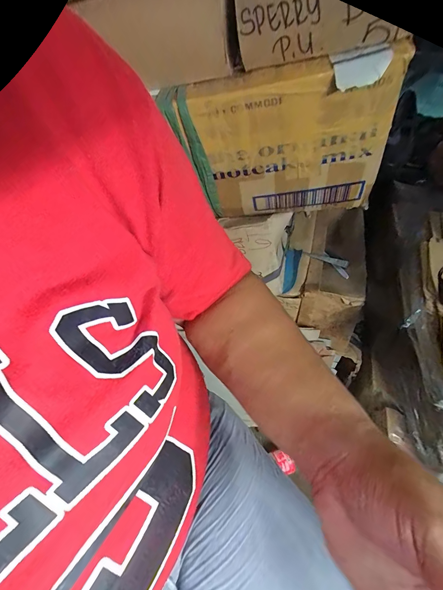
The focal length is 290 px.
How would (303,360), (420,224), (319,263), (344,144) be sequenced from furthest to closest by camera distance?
(319,263)
(420,224)
(344,144)
(303,360)

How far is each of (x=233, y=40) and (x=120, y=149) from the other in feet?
0.88

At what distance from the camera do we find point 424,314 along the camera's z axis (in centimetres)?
42.3

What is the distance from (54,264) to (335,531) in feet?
0.67

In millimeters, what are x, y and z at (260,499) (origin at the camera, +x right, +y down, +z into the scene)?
(35, 184, 265)

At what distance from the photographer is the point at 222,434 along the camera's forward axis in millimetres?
316

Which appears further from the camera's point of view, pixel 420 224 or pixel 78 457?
pixel 420 224

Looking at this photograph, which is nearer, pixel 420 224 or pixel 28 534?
pixel 28 534

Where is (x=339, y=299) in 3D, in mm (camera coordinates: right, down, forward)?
(214, 7, 533)

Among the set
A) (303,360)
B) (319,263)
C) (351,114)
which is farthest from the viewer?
(319,263)

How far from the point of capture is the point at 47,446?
127mm

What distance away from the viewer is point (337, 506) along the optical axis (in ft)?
0.54

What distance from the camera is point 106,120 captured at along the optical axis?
14.8 centimetres

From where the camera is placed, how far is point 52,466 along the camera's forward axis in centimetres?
12.7

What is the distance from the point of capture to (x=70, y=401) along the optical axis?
0.14 meters

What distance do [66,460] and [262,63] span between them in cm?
39.4

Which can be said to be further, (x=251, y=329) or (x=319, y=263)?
(x=319, y=263)

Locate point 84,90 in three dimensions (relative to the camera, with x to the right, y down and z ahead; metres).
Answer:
(-0.065, -0.097, 0.141)

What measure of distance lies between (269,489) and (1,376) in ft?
0.82

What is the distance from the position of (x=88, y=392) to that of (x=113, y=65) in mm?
167

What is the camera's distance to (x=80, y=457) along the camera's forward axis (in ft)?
0.44

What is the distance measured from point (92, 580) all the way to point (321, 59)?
465 millimetres

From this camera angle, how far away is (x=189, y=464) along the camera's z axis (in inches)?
8.50
